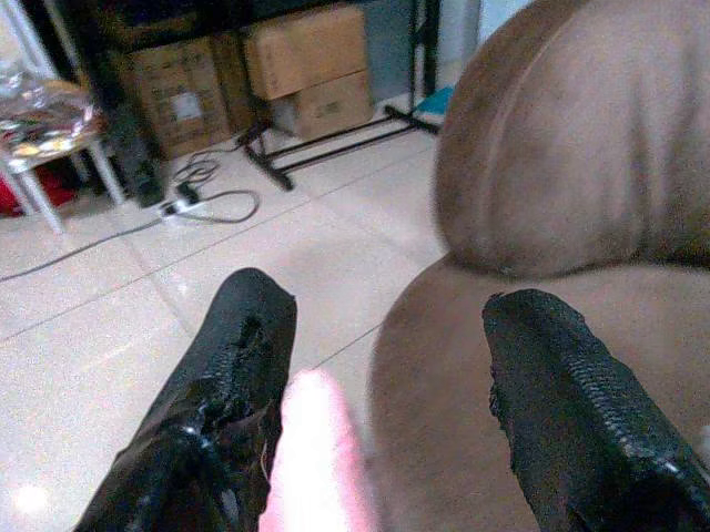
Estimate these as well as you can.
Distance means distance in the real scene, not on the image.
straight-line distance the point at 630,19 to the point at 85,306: 121.3 cm.
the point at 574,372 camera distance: 6.7 cm.
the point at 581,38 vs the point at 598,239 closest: The point at 581,38.
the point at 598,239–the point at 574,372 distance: 49.7 cm.
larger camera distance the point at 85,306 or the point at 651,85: The point at 85,306.
